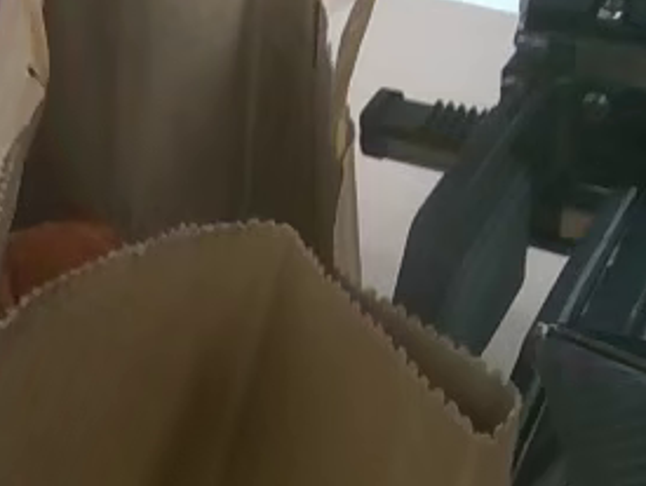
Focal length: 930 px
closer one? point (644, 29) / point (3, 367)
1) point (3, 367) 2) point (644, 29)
1
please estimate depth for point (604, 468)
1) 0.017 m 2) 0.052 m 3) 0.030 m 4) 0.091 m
4
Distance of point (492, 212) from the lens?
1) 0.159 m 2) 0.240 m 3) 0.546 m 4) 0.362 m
1
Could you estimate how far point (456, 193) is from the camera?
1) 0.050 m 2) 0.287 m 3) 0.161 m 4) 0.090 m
3
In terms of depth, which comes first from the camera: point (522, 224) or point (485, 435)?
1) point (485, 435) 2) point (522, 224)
1
